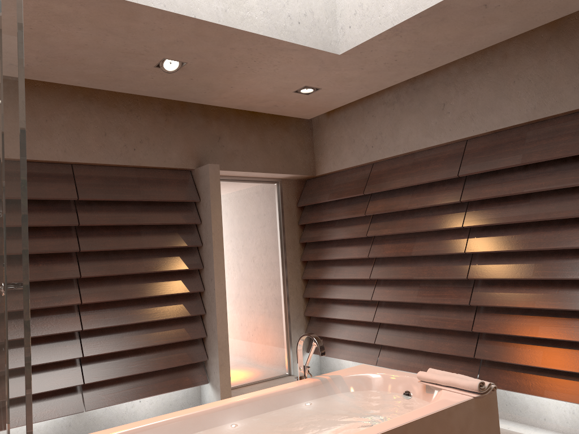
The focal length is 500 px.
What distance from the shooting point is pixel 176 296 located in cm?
413

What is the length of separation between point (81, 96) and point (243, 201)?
1.76 meters

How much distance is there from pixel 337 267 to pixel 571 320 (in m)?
2.16

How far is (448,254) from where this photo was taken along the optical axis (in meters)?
3.90

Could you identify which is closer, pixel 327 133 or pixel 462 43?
pixel 462 43

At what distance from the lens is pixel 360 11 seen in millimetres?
3145

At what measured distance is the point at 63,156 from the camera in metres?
3.70

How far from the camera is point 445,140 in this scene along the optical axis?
3895 mm

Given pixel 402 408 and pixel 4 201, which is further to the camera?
pixel 402 408

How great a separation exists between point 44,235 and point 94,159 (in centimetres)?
68

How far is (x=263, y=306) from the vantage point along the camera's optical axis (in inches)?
195

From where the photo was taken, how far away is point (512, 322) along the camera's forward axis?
3.42m

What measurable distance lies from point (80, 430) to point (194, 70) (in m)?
2.73

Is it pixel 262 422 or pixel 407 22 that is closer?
pixel 262 422

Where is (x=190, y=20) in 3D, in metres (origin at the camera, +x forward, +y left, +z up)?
(2.70, 0.53, 1.06)

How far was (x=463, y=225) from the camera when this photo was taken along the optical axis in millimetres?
3680

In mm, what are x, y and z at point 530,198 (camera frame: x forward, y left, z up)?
(3365, -1614, 123)

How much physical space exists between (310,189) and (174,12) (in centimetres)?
287

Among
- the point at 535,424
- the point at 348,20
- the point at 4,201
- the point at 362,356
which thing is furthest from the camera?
the point at 362,356

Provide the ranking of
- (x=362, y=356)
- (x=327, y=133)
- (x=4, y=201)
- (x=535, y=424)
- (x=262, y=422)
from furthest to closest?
1. (x=327, y=133)
2. (x=362, y=356)
3. (x=535, y=424)
4. (x=262, y=422)
5. (x=4, y=201)

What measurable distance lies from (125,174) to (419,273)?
249 cm

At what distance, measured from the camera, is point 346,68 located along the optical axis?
356 centimetres

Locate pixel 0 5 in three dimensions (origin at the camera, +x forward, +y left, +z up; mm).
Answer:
(951, 547, 400)
